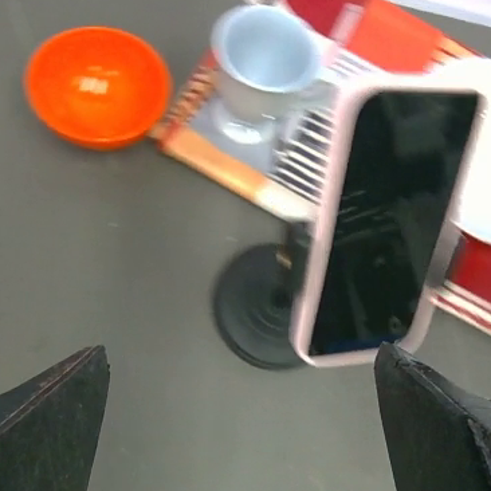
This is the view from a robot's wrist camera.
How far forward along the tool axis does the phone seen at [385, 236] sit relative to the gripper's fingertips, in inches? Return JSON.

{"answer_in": 4.1}

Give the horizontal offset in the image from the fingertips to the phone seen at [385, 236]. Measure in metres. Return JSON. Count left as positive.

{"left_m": -0.070}

